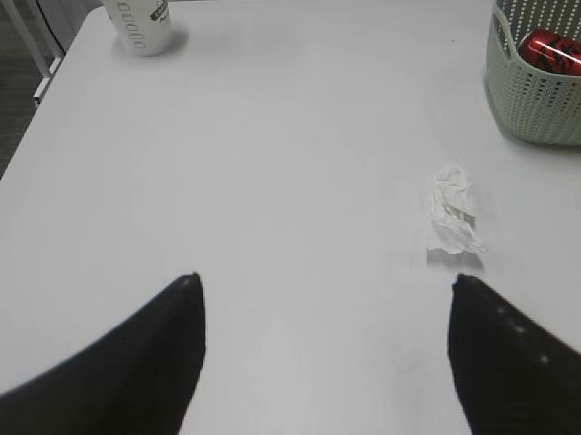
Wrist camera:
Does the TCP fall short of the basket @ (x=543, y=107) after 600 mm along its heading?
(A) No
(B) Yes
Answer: (A)
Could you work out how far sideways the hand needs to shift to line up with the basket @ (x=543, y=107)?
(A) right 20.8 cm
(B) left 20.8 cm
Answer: (A)
